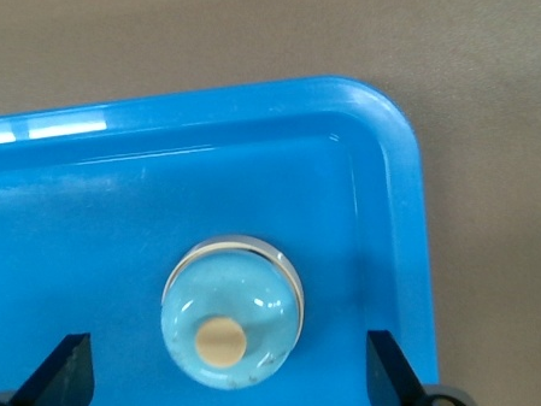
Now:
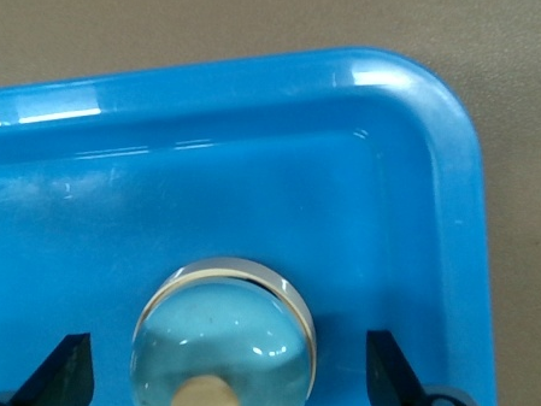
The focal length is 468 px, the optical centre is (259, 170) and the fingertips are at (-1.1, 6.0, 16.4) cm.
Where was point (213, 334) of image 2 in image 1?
[225, 290]
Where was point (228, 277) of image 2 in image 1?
[235, 249]
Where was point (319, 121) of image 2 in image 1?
[302, 129]
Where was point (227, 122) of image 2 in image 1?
[230, 131]
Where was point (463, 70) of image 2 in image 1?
[413, 88]
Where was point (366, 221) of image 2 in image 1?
[340, 205]
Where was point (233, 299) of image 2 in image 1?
[239, 265]
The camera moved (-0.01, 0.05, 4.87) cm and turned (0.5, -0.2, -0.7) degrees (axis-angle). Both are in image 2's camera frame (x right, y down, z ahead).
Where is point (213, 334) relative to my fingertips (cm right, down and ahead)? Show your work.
In image 1: (225, 290)
Lens distortion: small
Without the rotation = (225, 290) rotated by (-0.5, 0.2, 0.7) degrees = (225, 294)
Parallax in y = 294 - 334 = -40 px
Pixels from centre = 294 - 170 = 124 px
Depth = (focal length · move down - pixels from centre · move ahead) / parallax = (468 · 0.05 - 124 · 4.87) / (-40) = (23.4 - 603.88) / (-40) = -580.48 / (-40) = 14.5 cm
Right of the camera = (x - centre x) · depth / focal length = (213 - 259) · 14.5 / 468 = -1.4 cm
Down from the camera = (y - centre y) · depth / focal length = (334 - 170) · 14.5 / 468 = 5.1 cm
From the fingertips = (right, down, depth) - fingertips = (-1.4, 5.1, 14.5) - (-1.1, 6.0, 16.4) = (-0.3, -0.9, -1.9) cm
Is that point where the fingertips would close? maybe
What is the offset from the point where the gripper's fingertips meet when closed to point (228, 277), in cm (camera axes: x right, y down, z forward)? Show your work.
In image 1: (235, 249)
Lens distortion: small
Without the rotation = (235, 249) rotated by (-0.5, 0.2, 0.7) degrees = (236, 253)
Parallax in y = 253 - 277 = -24 px
Pixels from centre = 253 - 170 = 83 px
Depth = (focal length · move down - pixels from centre · move ahead) / parallax = (468 · 0.05 - 83 · 4.87) / (-24) = (23.4 - 404.21) / (-24) = -380.81 / (-24) = 15.9 cm
Right of the camera = (x - centre x) · depth / focal length = (228 - 259) · 15.9 / 468 = -1.1 cm
Down from the camera = (y - centre y) · depth / focal length = (277 - 170) · 15.9 / 468 = 3.6 cm
From the fingertips = (right, down, depth) - fingertips = (-1.1, 3.6, 15.9) - (-1.1, 6.0, 16.4) = (0.0, -2.4, -0.5) cm
Is that point where the fingertips would close? no
